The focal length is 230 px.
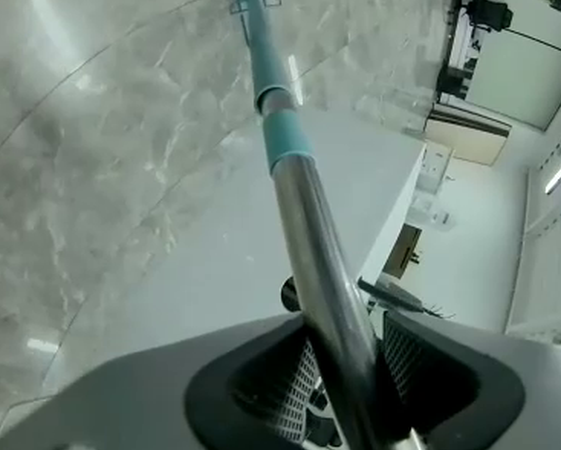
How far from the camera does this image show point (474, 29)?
90.58 inches

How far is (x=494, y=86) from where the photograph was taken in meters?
2.795

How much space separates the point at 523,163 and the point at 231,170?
622.8cm

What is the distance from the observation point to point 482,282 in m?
2.905

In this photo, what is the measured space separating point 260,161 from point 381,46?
124.6cm

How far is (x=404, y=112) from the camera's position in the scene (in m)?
2.309

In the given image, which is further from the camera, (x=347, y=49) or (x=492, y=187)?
(x=492, y=187)

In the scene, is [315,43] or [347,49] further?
[347,49]

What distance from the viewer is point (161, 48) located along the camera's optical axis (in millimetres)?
476

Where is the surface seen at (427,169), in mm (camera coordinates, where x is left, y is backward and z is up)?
(-2780, -3730, 1073)

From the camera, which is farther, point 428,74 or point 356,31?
point 428,74

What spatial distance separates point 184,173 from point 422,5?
254.4cm

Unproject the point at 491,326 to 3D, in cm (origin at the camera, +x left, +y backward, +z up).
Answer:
(-324.9, -258.2, -180.3)

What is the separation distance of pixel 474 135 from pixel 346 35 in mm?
4510

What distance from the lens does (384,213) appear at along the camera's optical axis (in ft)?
2.081

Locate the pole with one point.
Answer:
[304,227]

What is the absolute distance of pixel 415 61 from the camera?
6.025 feet

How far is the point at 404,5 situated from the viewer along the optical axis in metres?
1.130
